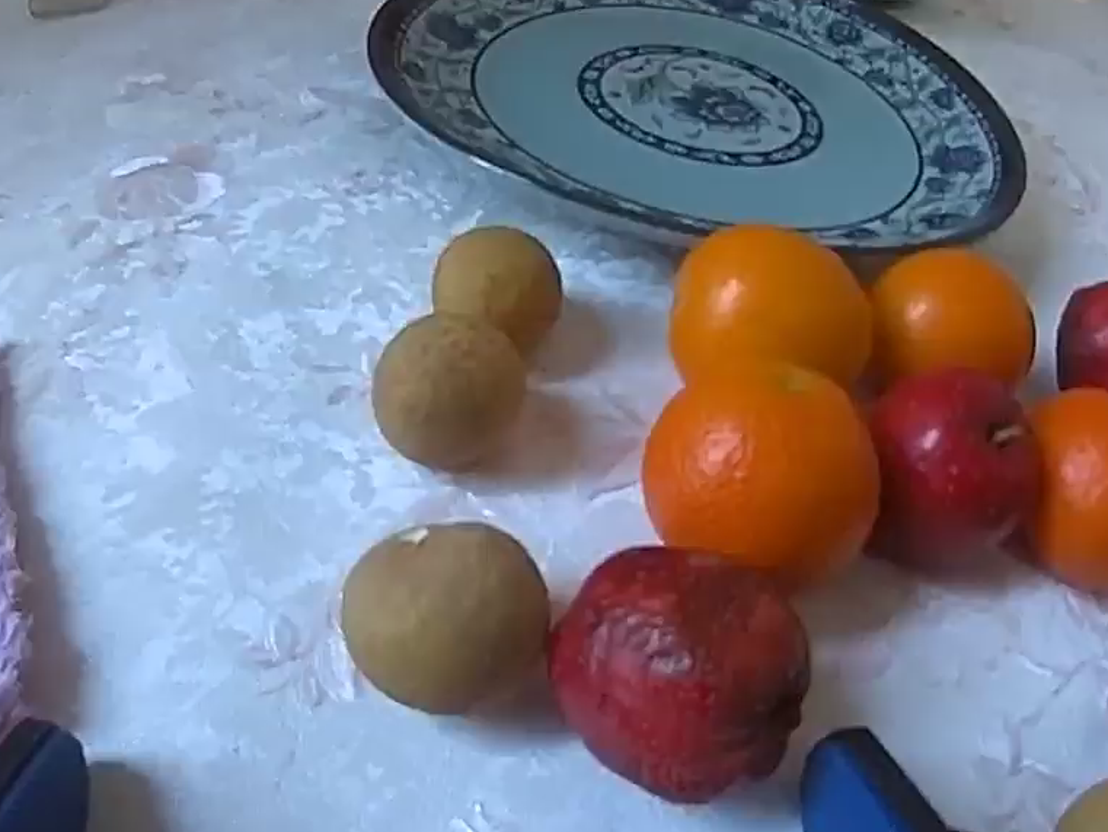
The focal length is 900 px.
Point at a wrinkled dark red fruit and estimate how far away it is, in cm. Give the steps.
Position in the image: (682, 650)
Endpoints: (628, 778), (731, 561)
Span in the image = √((731 − 628)² + (778 − 561)²) = 240 px
Physical span ≈ 2.8 cm
Distance from the camera = focal length × physical span / span in the image = 900 × 2.8 / 240 = 10.5 cm
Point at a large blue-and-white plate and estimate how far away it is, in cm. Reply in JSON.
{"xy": [674, 92], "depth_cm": 21.8}
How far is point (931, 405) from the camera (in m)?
0.119
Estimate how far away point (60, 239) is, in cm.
18.8
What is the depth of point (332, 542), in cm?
13.7
